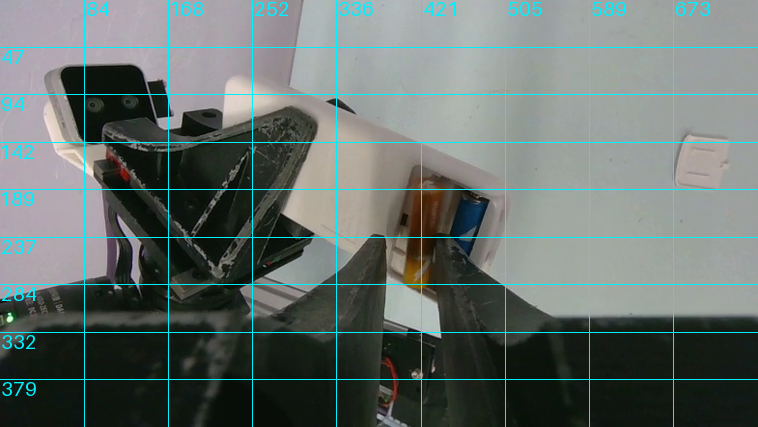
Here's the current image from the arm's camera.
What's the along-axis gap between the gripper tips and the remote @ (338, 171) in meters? 0.027
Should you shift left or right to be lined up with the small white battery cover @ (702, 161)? right
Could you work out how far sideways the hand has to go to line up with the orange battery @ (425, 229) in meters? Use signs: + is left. -0.005
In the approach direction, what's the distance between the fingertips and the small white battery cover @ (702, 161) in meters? 0.189
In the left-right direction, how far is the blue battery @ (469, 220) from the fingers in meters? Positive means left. -0.020
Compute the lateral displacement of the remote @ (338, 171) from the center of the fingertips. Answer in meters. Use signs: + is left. 0.028
